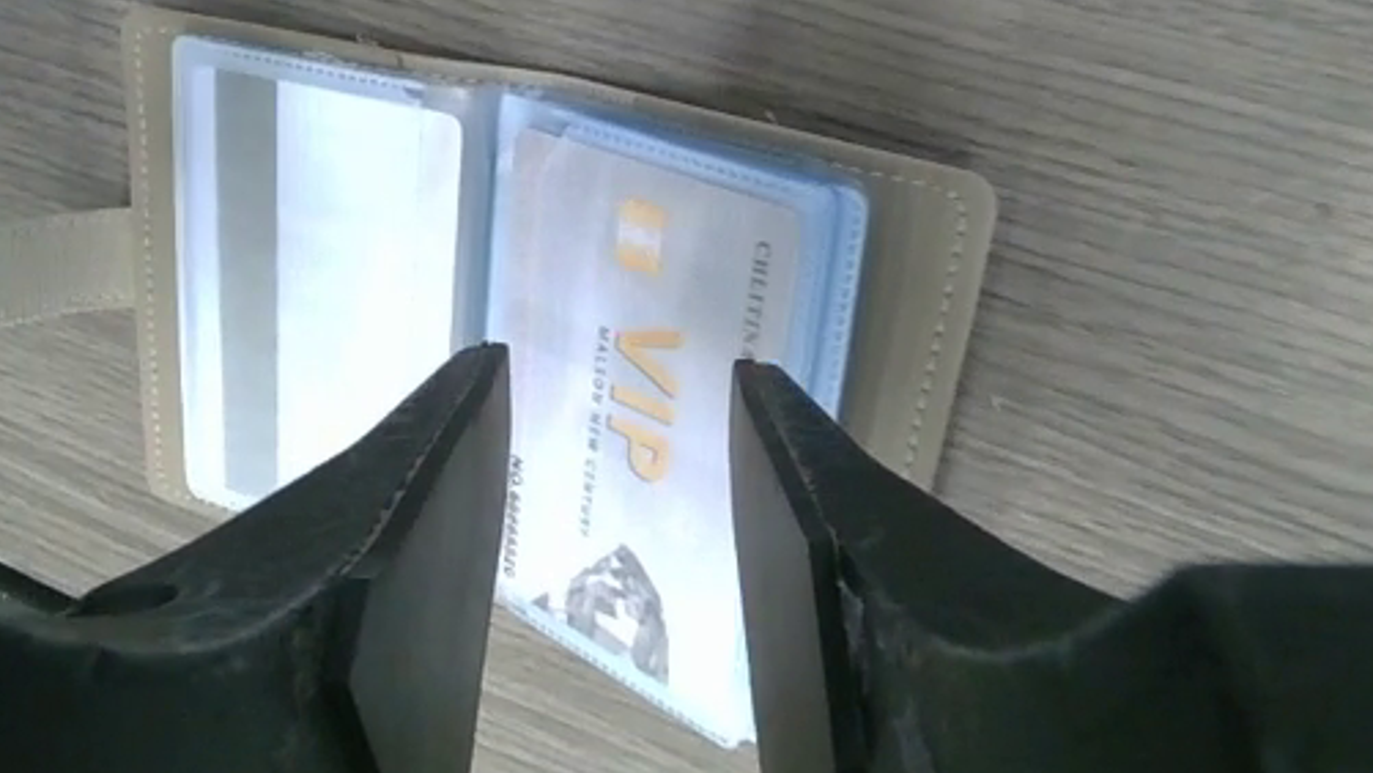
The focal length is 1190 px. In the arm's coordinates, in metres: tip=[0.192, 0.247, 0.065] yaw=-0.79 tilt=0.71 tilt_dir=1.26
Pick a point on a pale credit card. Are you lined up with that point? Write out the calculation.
Pale credit card: pixel (645, 256)
Spot straight below the gripper: (690, 315)
Gap right in the picture ≈ -0.009 m
Gap up in the picture ≈ 0.008 m
Picture right, in the arm's axes = (cos(yaw), sin(yaw)) = (cos(-0.79), sin(-0.79)) = (0.704, -0.710)
Picture up, in the arm's axes = (-sin(yaw), cos(yaw)) = (0.710, 0.704)
Move = gap right × picture right + gap up × picture up = -0.009 × (0.704, -0.710) + 0.008 × (0.710, 0.704) = (-0.001, 0.012) m
Goal = tip + move = (0.192, 0.247) + (-0.001, 0.012) = (0.191, 0.259) m
Length of the move = √((-0.001)² + 0.012²) = 0.012 m
Lined up (within 0.02 m)? 0.012 < 0.02, so yes
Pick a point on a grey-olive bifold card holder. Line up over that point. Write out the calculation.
Grey-olive bifold card holder: pixel (404, 206)
Spot straight below the gripper: (690, 315)
Gap right in the picture ≈ -0.054 m
Gap up in the picture ≈ 0.010 m
Picture right, in the arm's axes = (cos(yaw), sin(yaw)) = (cos(-0.79), sin(-0.79)) = (0.704, -0.710)
Picture up, in the arm's axes = (-sin(yaw), cos(yaw)) = (0.710, 0.704)
Move = gap right × picture right + gap up × picture up = -0.054 × (0.704, -0.710) + 0.010 × (0.710, 0.704) = (-0.031, 0.045) m
Goal = tip + move = (0.192, 0.247) + (-0.031, 0.045) = (0.161, 0.292) m
Length of the move = √((-0.031)² + 0.045²) = 0.055 m
Lined up before the move (within 0.02 m)? 0.055 ≥ 0.02, so no
